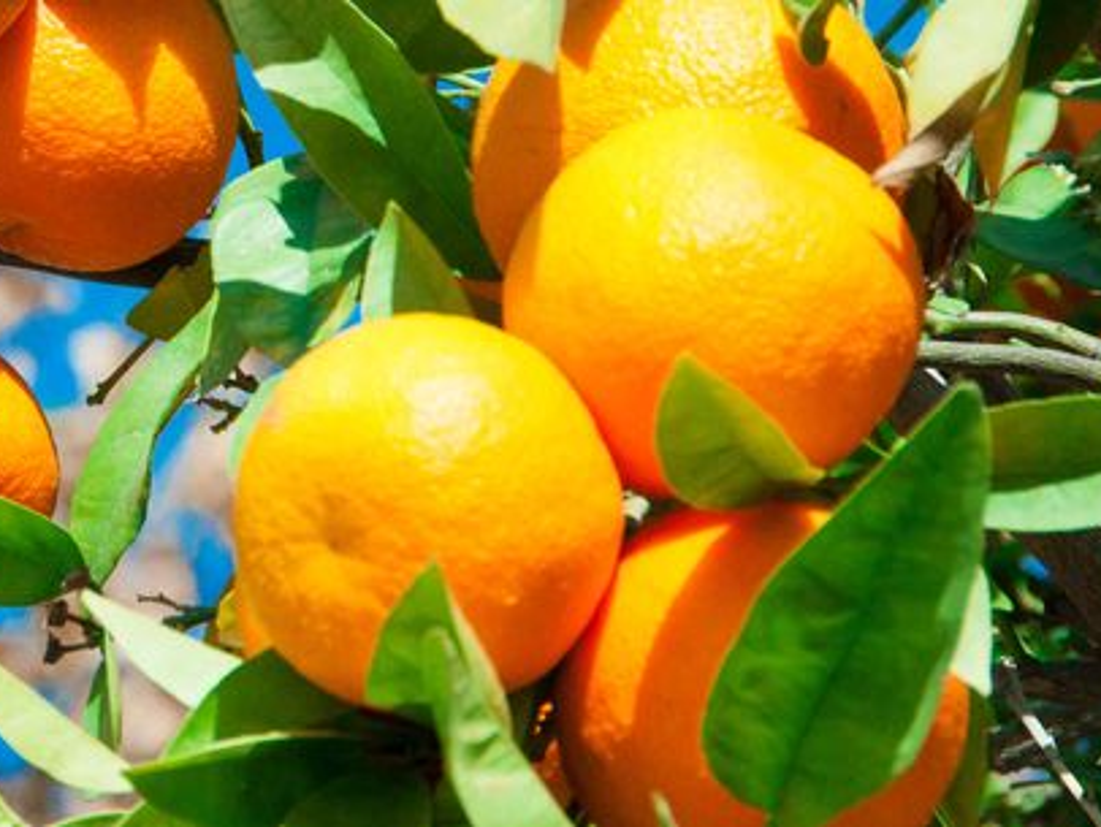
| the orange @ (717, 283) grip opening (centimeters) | 7 |
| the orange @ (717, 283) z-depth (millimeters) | 821 |
